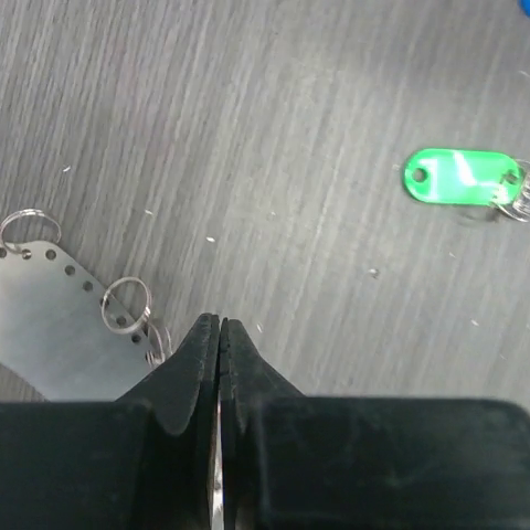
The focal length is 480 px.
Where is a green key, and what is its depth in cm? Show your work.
Pixel: (464, 177)
Endpoints: (404, 174), (523, 180)
Apparent span = sqrt((523 - 404)^2 + (180 - 174)^2) = 119 px
Real span ≈ 5.1 cm
Depth = focal length * real span / apparent span = 480 * 5.1 / 119 = 20.6 cm
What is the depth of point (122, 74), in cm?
18.5
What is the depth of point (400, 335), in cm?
20.8
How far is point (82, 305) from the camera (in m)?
0.195
